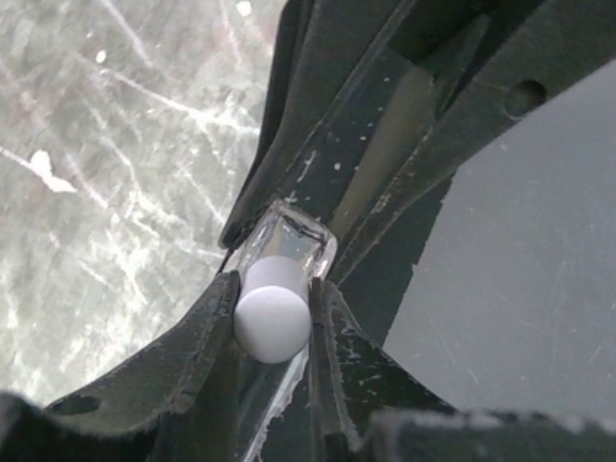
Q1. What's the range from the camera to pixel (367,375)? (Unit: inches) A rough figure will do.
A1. It's 3 inches away.

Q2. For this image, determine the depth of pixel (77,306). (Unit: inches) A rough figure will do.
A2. Its depth is about 15 inches.

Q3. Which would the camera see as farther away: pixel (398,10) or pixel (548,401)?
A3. pixel (548,401)

